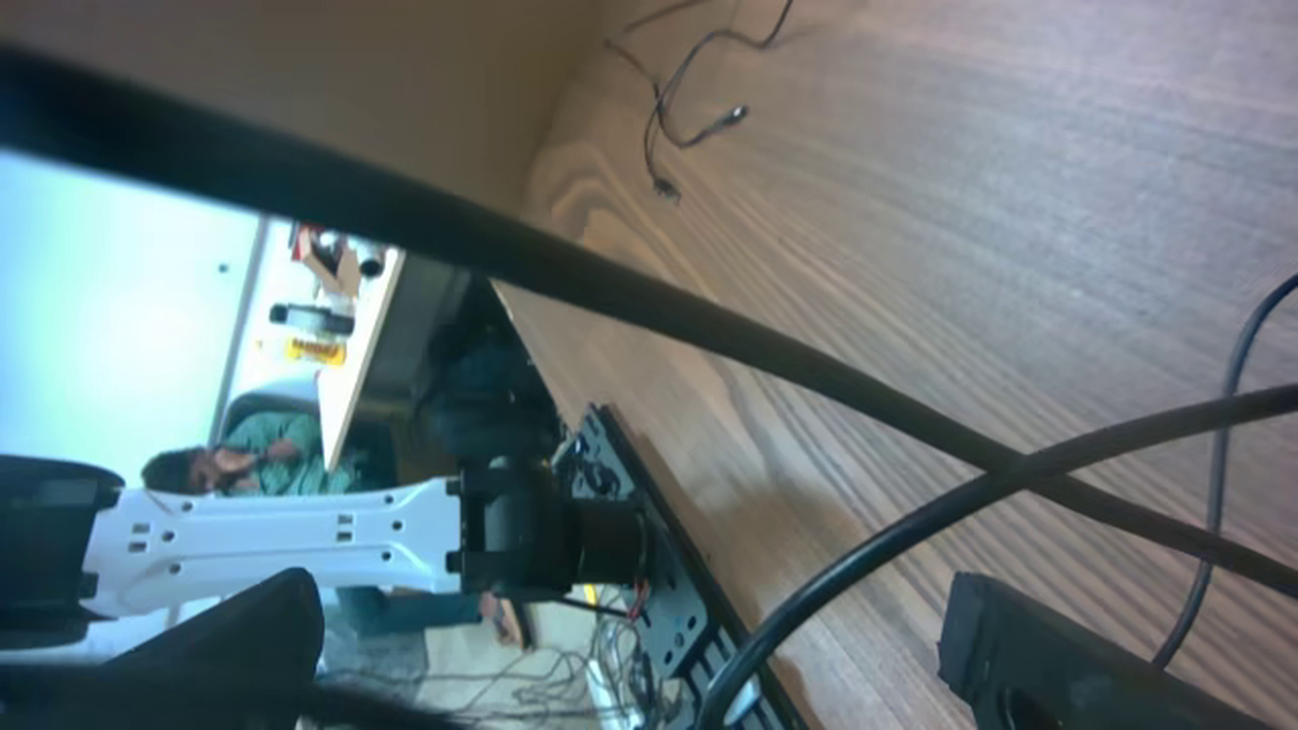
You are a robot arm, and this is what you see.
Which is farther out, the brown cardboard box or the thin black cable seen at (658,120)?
That's the brown cardboard box.
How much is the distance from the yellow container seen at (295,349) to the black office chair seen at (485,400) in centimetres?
Best guess: 67cm.
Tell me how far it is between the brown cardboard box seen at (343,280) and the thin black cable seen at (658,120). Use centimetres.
Just about 172cm.
